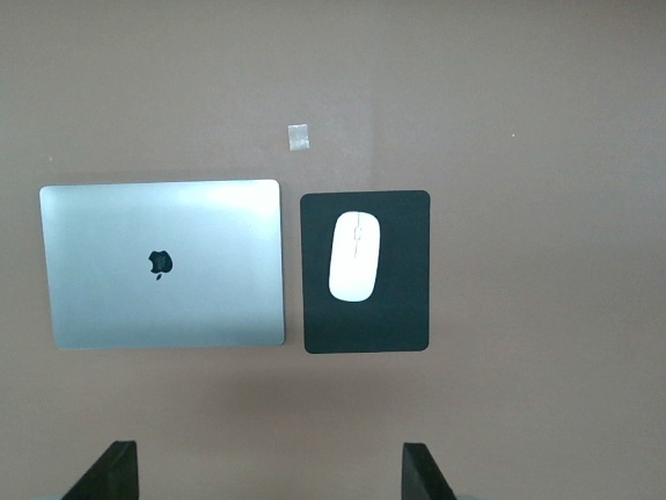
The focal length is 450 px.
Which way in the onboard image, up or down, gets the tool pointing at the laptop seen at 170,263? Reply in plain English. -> Going by the hand-eye camera, the hand must shift toward the laptop seen at 170,263 up.
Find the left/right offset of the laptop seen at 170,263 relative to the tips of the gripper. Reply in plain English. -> With respect to the gripper tips, the lateral displacement of the laptop seen at 170,263 is 15 cm to the left.
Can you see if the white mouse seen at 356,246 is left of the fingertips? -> No.
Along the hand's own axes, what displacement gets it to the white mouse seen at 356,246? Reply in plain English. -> Using the gripper's own axes, the move from the fingertips to the white mouse seen at 356,246 is 8 cm to the right, 7 cm up and 41 cm forward.
